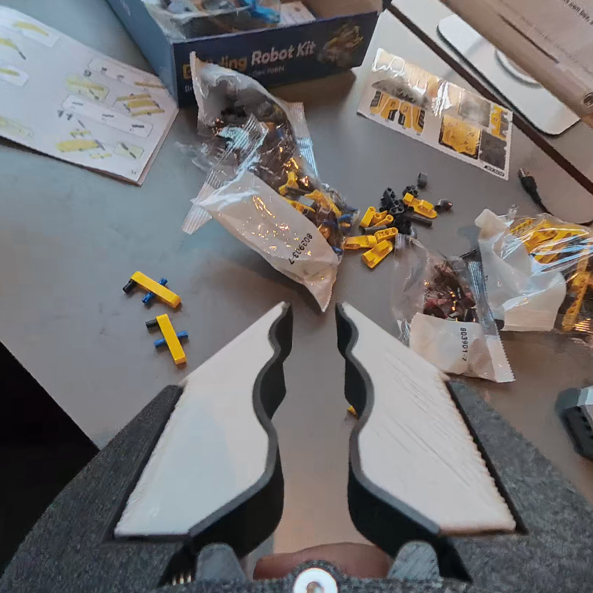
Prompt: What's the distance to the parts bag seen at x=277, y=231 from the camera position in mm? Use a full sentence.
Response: The distance between the lens and the parts bag seen at x=277, y=231 is 299 mm.

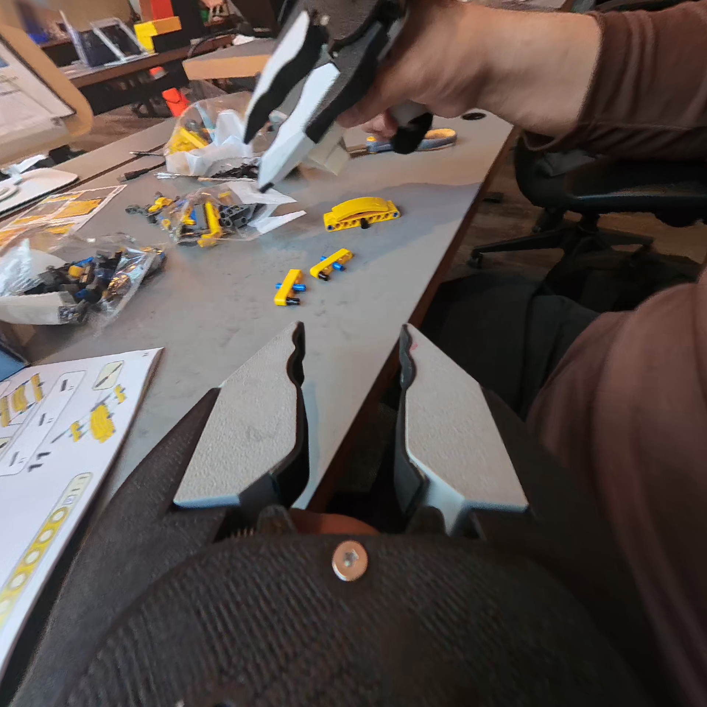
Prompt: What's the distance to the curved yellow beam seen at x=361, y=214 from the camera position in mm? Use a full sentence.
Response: The distance between the lens and the curved yellow beam seen at x=361, y=214 is 281 mm.

